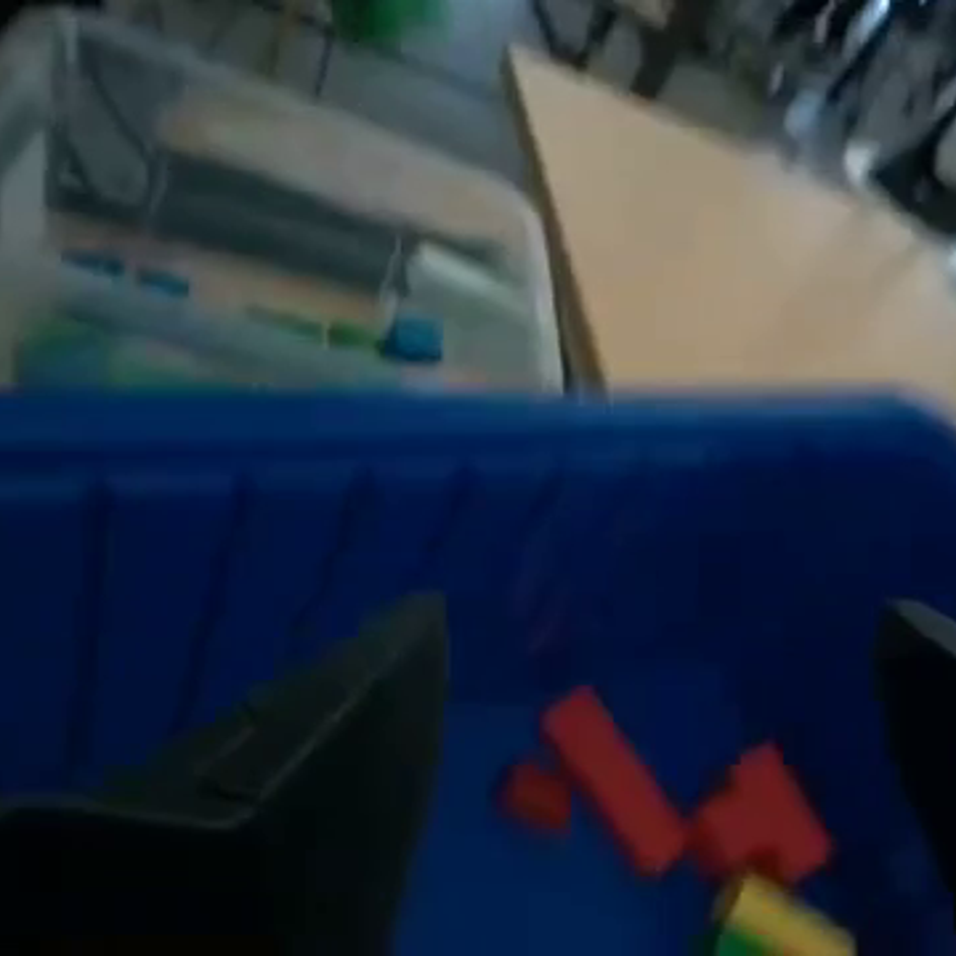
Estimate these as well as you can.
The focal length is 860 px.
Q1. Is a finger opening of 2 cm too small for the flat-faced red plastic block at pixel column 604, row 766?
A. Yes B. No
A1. A

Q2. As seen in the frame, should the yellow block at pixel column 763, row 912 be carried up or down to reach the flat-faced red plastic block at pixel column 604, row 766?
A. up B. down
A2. A

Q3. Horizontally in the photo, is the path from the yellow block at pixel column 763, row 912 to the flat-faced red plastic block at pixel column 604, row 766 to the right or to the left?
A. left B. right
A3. A

